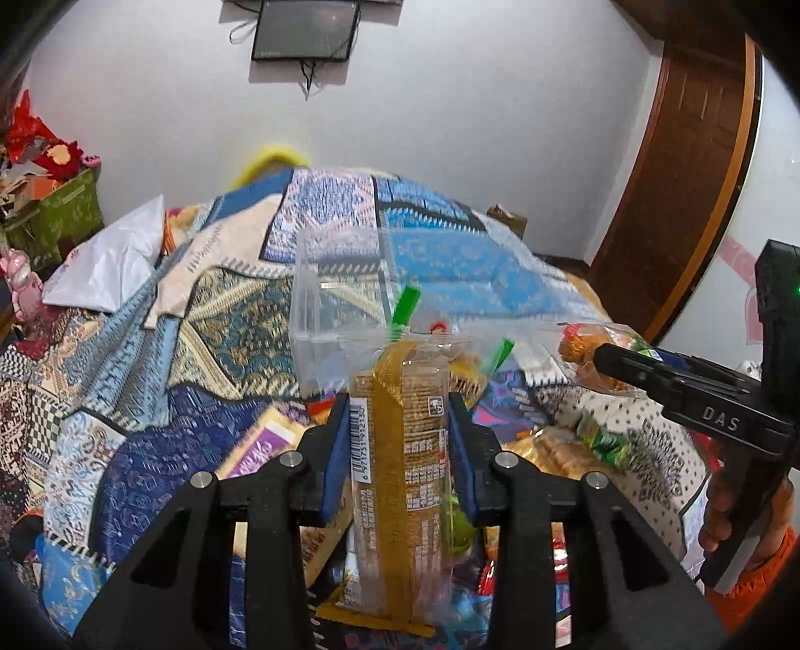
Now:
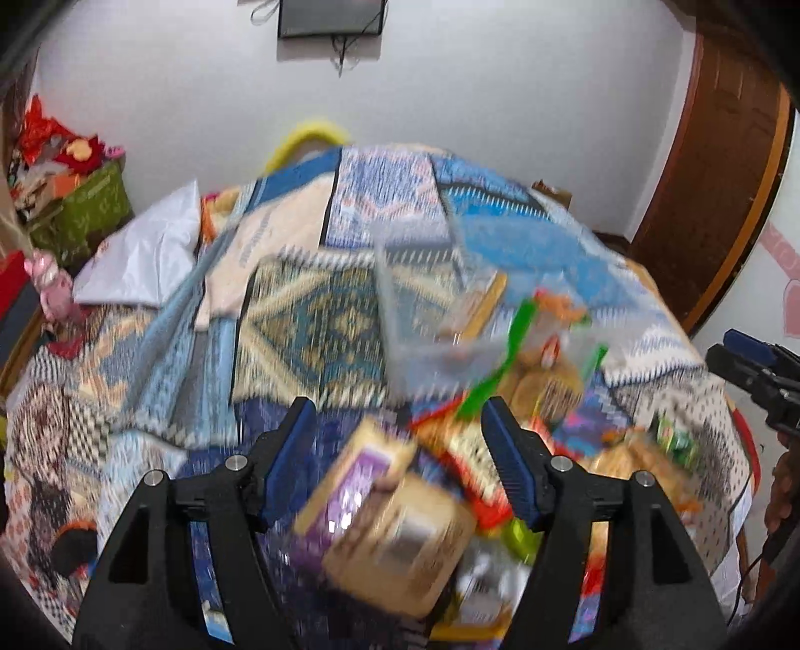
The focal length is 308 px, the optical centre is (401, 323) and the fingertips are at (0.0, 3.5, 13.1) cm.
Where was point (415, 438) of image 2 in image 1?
[313, 422]
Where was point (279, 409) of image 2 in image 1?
[204, 395]
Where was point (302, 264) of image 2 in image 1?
[242, 273]
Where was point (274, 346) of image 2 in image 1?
[208, 342]
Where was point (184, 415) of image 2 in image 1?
[128, 401]
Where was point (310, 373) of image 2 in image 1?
[236, 366]
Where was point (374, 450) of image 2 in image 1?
[275, 430]
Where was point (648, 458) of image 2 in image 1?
[561, 453]
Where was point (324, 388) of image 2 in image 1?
[246, 379]
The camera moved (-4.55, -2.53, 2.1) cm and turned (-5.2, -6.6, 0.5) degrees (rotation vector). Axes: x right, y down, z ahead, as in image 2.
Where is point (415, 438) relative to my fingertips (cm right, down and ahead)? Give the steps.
Match in image 1: (313, 422)
Lens distortion: too large to triangulate
Depth ~ 19.7 cm
Right of the camera ~ 1.0 cm
Down from the camera ~ 7.8 cm
From the fingertips = (right, down, depth) - fingertips = (1.0, 7.8, 19.7) - (0.0, 3.5, 13.1) = (1.0, 4.3, 6.6) cm
Between the fingers? no
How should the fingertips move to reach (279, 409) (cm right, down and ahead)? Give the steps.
Match in image 1: (204, 395)
Lens distortion: too large to triangulate
Depth ~ 22.1 cm
Right of the camera ~ -9.5 cm
Down from the camera ~ 6.7 cm
From the fingertips = (right, down, depth) - fingertips = (-9.5, 6.7, 22.1) - (0.0, 3.5, 13.1) = (-9.5, 3.2, 9.0) cm
Between the fingers? no
